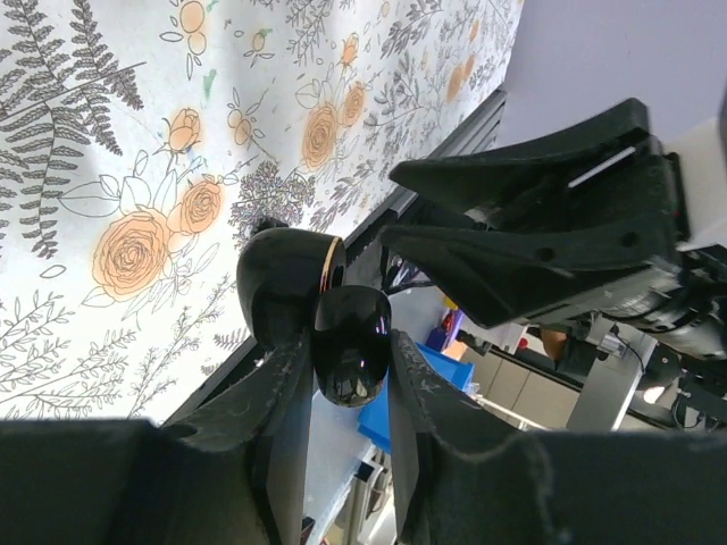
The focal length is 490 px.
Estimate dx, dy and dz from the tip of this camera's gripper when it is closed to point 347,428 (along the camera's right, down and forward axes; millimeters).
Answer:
(-18, 189, 503)

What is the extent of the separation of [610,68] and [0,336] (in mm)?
752

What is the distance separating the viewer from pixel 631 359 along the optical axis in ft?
3.468

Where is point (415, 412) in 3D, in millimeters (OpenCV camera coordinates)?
(9, 24, 84)

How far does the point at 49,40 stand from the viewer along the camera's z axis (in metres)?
0.145

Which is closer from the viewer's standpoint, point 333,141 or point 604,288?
point 604,288

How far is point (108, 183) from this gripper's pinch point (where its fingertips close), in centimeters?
11.2

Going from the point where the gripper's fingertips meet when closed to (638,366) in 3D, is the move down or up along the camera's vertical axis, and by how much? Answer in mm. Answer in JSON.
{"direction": "down", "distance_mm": 177}

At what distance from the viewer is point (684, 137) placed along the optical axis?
0.729 ft

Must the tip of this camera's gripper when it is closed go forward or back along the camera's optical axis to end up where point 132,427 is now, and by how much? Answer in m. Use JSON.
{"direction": "back", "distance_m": 0.114}

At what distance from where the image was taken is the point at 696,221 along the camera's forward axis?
0.663 ft

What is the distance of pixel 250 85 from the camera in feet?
0.764

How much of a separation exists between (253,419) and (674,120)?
0.775m

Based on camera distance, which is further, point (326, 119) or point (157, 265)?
point (326, 119)

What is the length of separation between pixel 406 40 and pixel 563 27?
16.51 inches

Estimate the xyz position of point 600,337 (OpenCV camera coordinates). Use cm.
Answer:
(51.7, 14.3, 106.9)

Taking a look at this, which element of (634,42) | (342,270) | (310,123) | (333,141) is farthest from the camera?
(634,42)

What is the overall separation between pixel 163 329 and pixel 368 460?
672 millimetres

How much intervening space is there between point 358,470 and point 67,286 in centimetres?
72.7

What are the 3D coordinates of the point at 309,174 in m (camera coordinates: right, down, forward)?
(-0.035, -0.063, 0.314)

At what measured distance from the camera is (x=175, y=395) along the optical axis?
27.3 centimetres

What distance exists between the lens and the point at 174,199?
21.6 centimetres

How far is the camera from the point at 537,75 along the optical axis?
2.376 ft

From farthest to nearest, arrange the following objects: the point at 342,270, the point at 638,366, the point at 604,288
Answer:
the point at 638,366, the point at 604,288, the point at 342,270

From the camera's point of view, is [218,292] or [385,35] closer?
[218,292]

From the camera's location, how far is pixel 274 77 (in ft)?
0.811

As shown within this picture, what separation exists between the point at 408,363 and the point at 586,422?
3.799 ft
